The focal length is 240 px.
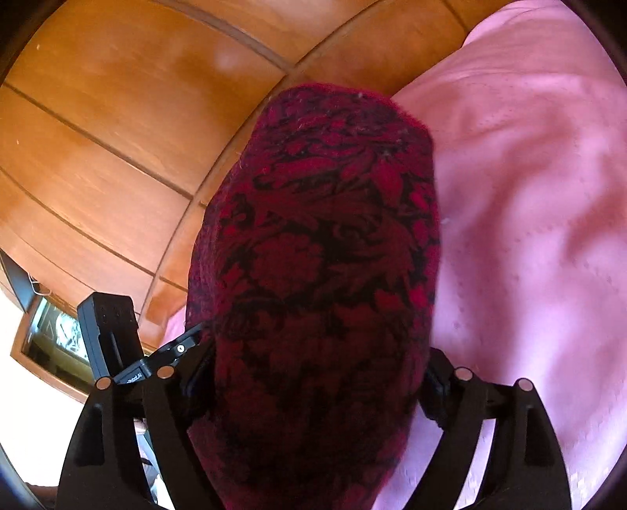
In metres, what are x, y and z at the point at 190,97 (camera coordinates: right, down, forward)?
(-0.261, -0.352, 0.373)

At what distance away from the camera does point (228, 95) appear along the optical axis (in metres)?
0.397

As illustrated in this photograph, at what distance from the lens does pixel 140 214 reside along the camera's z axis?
54.7 cm

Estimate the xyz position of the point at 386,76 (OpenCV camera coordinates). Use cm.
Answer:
(14.8, -38.4, 37.1)

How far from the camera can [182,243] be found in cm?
64.9

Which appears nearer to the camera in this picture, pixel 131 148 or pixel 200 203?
pixel 131 148

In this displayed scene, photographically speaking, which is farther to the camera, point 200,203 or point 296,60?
point 200,203

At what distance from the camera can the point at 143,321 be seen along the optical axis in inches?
34.35

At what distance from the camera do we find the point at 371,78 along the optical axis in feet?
1.235

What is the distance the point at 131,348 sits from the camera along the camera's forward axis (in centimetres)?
17.5

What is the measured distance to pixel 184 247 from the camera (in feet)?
2.165

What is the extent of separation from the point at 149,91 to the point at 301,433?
612 mm

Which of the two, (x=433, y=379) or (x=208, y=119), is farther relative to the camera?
(x=208, y=119)

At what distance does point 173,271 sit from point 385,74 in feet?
2.682

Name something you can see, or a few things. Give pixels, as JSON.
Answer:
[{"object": "pink bed cover", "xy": [529, 196]}, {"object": "framed window", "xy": [51, 334]}]

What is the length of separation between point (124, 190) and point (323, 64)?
22.70 inches

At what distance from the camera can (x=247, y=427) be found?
66 mm

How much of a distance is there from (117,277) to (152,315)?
10.06 inches
